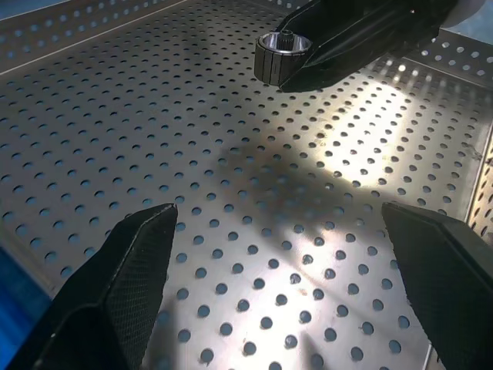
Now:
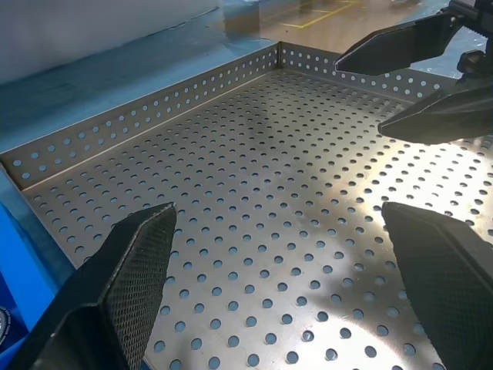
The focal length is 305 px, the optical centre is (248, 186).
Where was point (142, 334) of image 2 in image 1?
on the gripper
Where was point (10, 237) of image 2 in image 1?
out of view
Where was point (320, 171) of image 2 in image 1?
[248, 101]
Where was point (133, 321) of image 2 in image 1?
on the gripper
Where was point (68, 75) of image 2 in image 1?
out of view
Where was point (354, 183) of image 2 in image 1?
[280, 113]
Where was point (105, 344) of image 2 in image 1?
on the gripper
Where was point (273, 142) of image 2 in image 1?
[201, 70]
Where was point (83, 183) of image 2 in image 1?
out of view
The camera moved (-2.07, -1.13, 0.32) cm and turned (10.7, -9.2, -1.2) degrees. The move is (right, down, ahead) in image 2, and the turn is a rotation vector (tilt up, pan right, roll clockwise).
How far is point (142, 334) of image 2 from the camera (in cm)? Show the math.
Match in image 1: it moves with the camera, so can't triangulate
Estimated depth ~ 7.4 cm
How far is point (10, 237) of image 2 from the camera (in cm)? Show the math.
Match in image 1: out of view, so can't triangulate
Estimated depth ~ 17.2 cm
